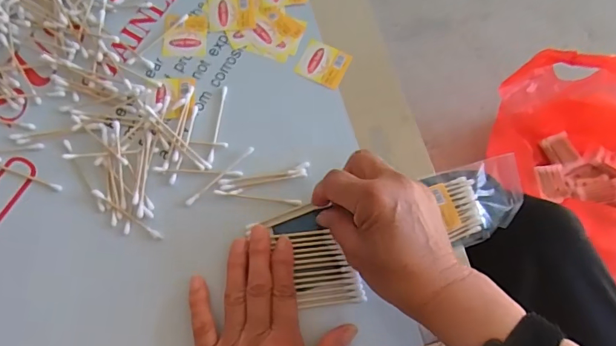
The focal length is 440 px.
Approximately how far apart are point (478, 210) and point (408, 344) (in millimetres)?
122

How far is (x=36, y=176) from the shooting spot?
0.363 m

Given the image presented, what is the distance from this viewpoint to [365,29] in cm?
41.5

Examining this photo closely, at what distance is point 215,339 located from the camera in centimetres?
31.9

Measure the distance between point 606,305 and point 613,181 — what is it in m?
0.573

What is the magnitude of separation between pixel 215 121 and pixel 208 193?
0.064 m

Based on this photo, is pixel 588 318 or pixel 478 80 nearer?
pixel 588 318

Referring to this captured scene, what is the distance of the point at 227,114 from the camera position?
1.268 ft

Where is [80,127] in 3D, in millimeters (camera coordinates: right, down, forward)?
(-192, -38, 369)

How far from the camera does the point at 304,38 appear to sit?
16.25 inches

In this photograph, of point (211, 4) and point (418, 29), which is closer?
point (211, 4)

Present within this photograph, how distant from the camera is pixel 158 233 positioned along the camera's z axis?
353 mm

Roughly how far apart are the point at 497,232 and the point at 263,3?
29.5cm

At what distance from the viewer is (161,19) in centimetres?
41.1

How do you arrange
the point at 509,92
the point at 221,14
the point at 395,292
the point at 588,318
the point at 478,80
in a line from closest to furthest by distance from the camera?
the point at 395,292 → the point at 588,318 → the point at 221,14 → the point at 509,92 → the point at 478,80

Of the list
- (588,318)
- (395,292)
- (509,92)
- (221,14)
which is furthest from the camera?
(509,92)

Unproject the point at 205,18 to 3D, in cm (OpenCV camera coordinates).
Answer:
(-9.7, -14.6, 41.3)

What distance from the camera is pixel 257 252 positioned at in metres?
0.338

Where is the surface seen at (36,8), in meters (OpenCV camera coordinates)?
(-0.250, -0.152, 0.403)

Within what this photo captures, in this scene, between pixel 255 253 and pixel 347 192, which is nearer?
pixel 347 192

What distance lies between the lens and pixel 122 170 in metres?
0.358

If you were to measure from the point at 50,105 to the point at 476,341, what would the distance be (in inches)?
14.89

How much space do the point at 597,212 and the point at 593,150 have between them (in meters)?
0.172
